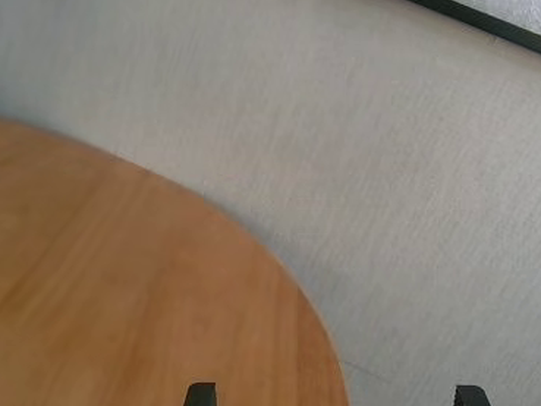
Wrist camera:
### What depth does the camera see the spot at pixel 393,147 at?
527 millimeters

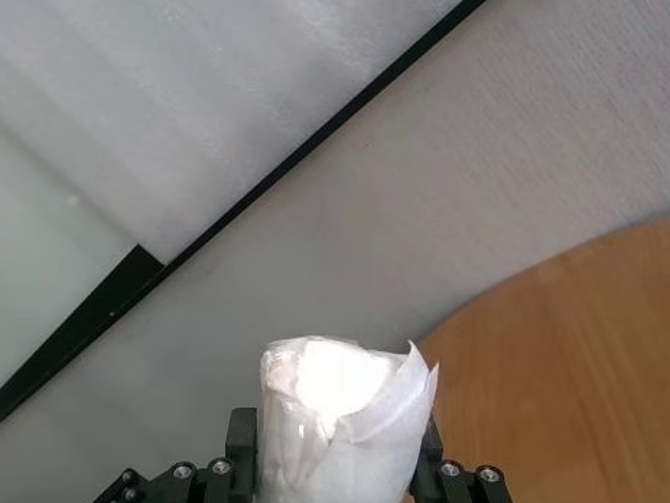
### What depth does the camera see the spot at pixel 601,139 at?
494 millimeters

